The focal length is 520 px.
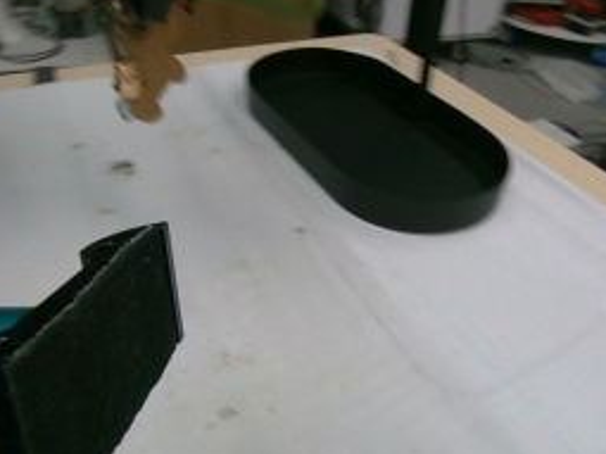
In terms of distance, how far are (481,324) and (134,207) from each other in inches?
9.95

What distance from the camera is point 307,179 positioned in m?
0.423

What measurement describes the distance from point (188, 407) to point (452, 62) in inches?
102.26

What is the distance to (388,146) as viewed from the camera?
467 millimetres

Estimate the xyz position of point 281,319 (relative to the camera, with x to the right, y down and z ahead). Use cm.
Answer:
(-1.1, 5.4, 30.8)

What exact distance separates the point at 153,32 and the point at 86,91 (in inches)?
12.77

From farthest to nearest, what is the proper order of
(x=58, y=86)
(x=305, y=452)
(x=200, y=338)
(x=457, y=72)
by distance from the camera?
1. (x=457, y=72)
2. (x=58, y=86)
3. (x=200, y=338)
4. (x=305, y=452)

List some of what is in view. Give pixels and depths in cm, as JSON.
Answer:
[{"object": "tray", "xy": [388, 143], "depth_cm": 47.2}]

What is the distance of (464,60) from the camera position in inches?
101.65

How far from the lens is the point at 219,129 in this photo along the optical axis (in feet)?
1.584

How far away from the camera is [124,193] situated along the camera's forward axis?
1.314 ft

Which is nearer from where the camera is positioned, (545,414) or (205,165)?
(545,414)

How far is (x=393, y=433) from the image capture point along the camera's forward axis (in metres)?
0.251

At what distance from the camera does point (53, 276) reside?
1.090 feet

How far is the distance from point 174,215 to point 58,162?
11.9 centimetres

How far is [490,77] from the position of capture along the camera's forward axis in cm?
243.2

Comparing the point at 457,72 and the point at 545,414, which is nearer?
the point at 545,414

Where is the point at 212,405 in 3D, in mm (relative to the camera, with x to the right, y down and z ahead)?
(-43, 88, 264)
